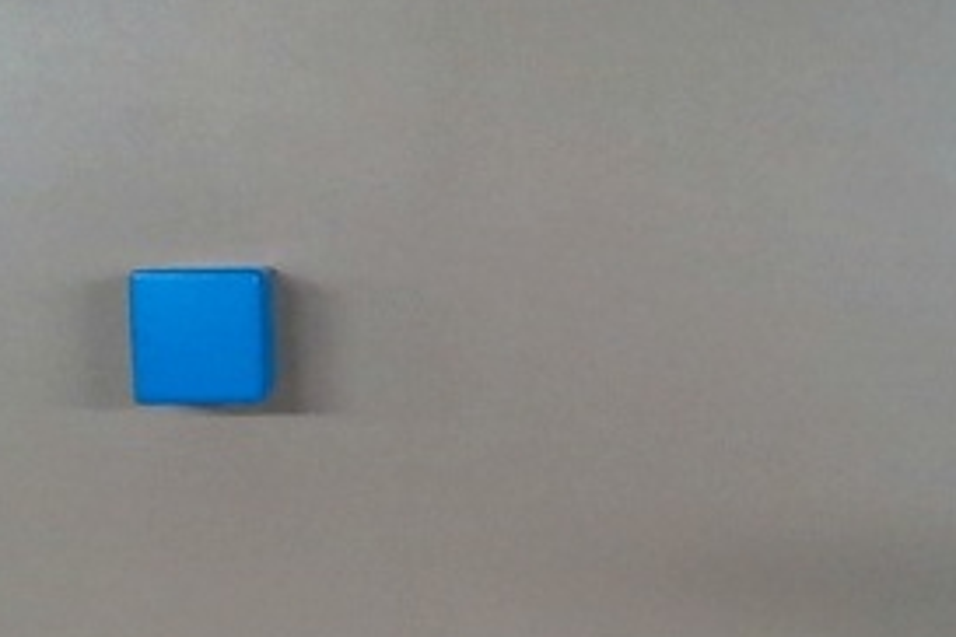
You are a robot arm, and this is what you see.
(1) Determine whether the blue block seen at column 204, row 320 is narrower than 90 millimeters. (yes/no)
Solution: yes
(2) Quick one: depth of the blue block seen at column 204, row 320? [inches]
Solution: 19.9
